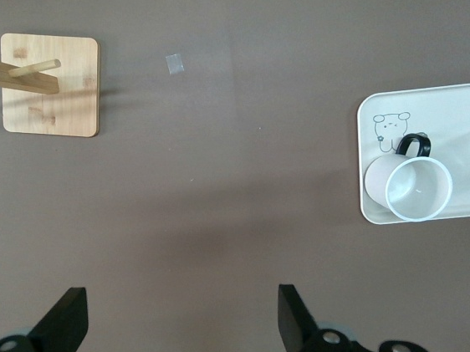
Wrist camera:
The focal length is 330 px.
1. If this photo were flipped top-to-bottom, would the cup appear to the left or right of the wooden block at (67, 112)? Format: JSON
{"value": "right"}
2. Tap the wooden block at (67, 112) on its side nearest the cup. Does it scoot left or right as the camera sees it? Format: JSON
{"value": "left"}
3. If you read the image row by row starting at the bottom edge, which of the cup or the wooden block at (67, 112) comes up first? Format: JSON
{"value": "the cup"}
